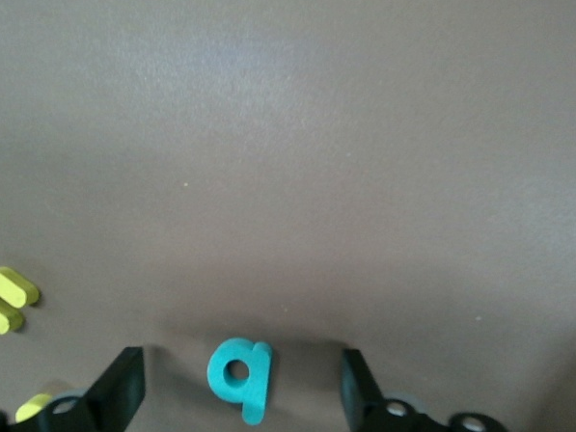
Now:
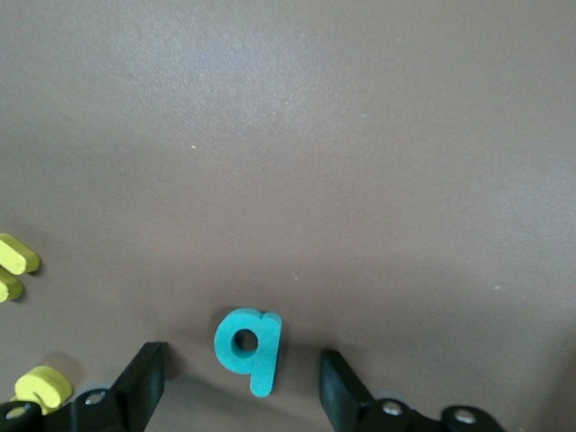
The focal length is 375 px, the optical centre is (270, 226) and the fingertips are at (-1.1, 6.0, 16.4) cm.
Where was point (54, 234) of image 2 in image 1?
[53, 267]
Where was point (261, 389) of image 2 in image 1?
[253, 416]
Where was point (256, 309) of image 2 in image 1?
[248, 338]
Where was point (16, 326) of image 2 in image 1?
[17, 356]
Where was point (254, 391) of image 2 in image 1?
[246, 420]
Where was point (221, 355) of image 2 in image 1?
[214, 383]
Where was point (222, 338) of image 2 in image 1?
[215, 368]
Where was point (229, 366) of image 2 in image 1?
[221, 395]
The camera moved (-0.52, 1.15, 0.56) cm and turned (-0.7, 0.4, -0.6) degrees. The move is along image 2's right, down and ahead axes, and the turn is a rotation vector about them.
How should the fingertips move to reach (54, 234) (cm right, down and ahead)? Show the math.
Match in image 1: (53, 267)
Lens distortion: small
Without the rotation = (53, 267) rotated by (0.7, -0.4, 0.6) degrees = (49, 260)
Disparity in y = 260 − 234 = 26 px
Pixels from centre = 260 − 226 = 34 px
Depth = (focal length × move down − pixels from centre × move ahead) / disparity = (375 × 1.15 − 34 × 0.56) / 26 = (431.25 − 19.04) / 26 = 412.21 / 26 = 15.9 cm
Right of the camera = (x − centre x) × depth / focal length = (54 − 270) × 15.9 / 375 = -9.2 cm
Down from the camera = (y − centre y) × depth / focal length = (234 − 226) × 15.9 / 375 = 0.3 cm
From the fingertips = (right, down, depth) − fingertips = (-9.2, 0.3, 15.9) − (-1.1, 6.0, 16.4) = (-8.1, -5.7, -0.5) cm
Is that point where the fingertips would close? no
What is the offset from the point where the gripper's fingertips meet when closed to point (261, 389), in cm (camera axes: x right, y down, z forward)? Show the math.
Match in image 1: (253, 416)
Lens distortion: small, but the shift is too small to rely on once the turn is undone
Estimated depth ≈ 14.4 cm
Right of the camera = (x − centre x) × depth / focal length = (261 − 270) × 14.4 / 375 = -0.3 cm
Down from the camera = (y − centre y) × depth / focal length = (389 − 226) × 14.4 / 375 = 6.3 cm
From the fingertips = (right, down, depth) − fingertips = (-0.3, 6.3, 14.4) − (-1.1, 6.0, 16.4) = (0.8, 0.3, -2.0) cm
Is that point where the fingertips would close? yes
